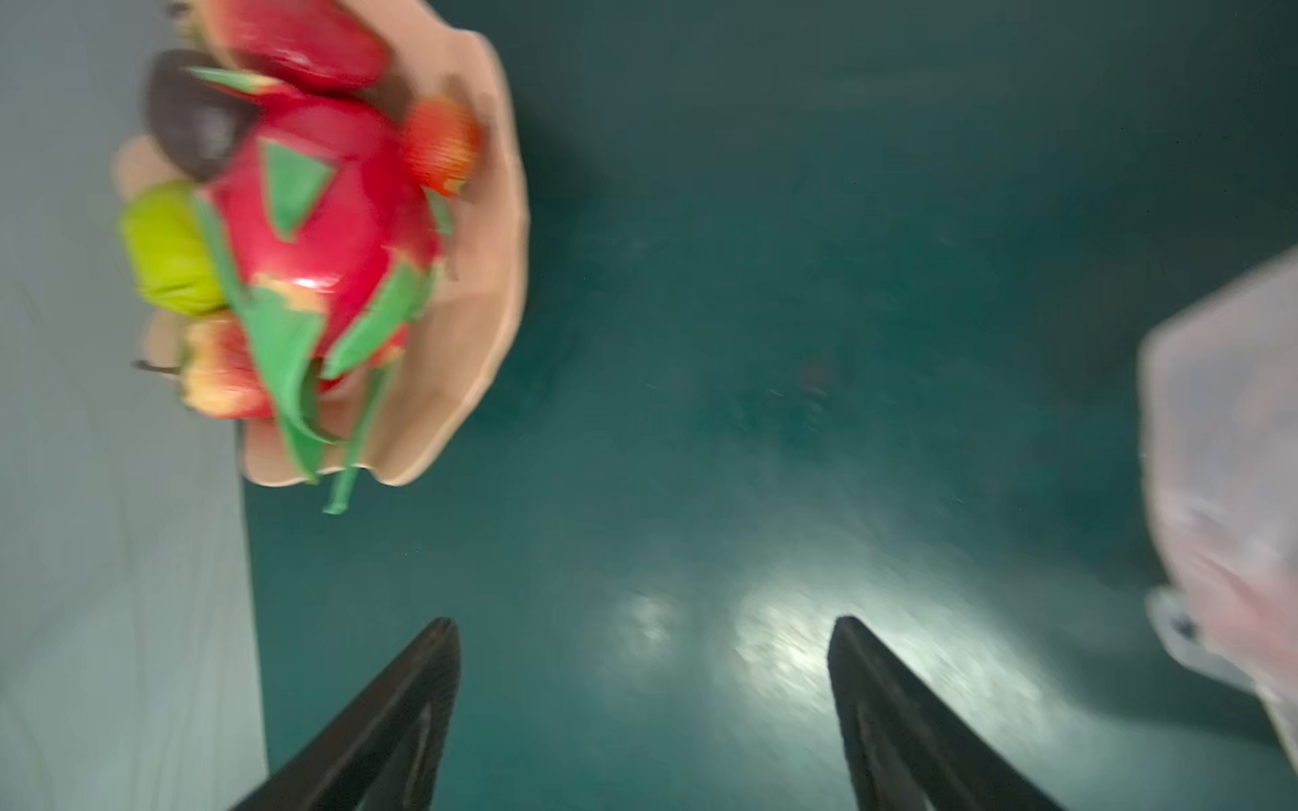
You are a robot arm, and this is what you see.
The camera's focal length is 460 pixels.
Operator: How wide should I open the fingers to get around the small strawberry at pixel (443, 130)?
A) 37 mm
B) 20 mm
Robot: A) 37 mm
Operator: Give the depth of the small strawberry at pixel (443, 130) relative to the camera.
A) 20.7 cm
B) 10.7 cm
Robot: A) 20.7 cm
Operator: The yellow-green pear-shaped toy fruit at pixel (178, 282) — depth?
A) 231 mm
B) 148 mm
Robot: A) 231 mm
